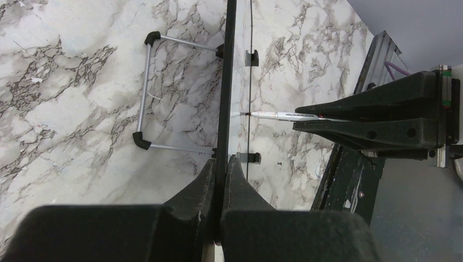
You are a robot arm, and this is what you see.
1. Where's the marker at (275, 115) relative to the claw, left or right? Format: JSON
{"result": "right"}
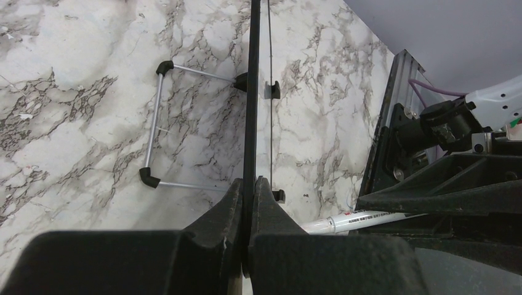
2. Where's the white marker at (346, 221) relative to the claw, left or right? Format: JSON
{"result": "right"}
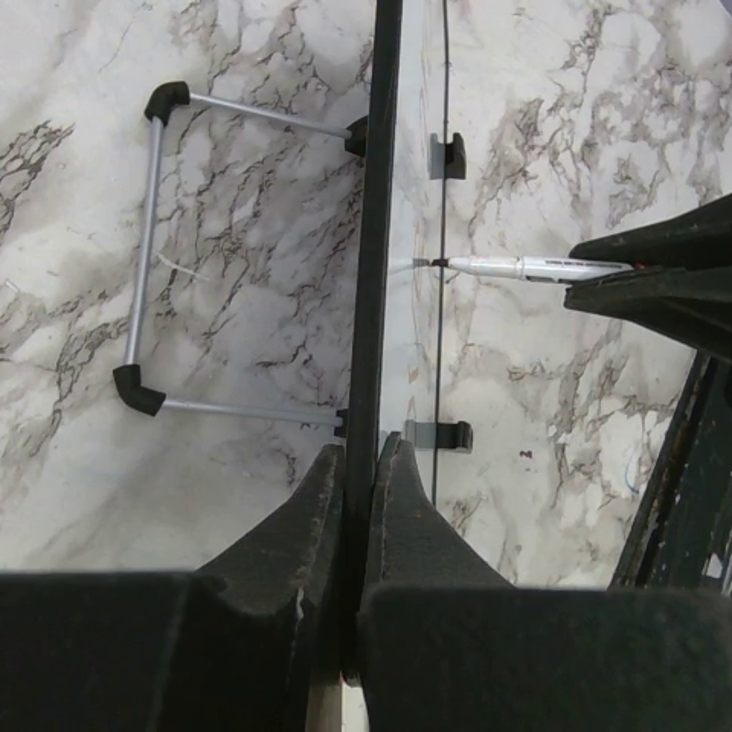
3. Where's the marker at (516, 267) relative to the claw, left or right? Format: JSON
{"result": "right"}
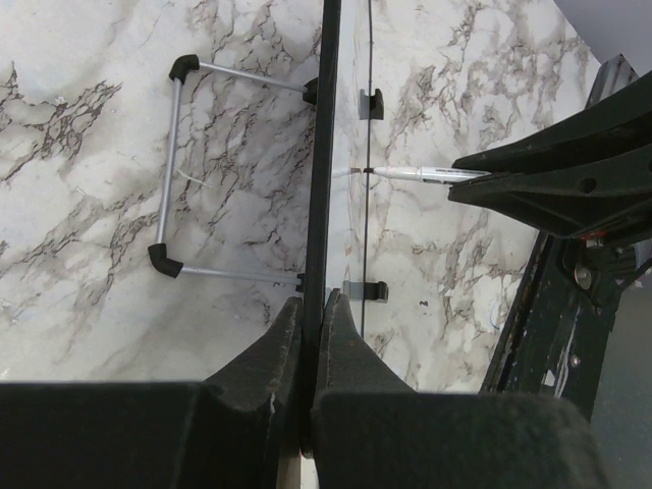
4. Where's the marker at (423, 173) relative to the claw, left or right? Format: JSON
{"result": "right"}
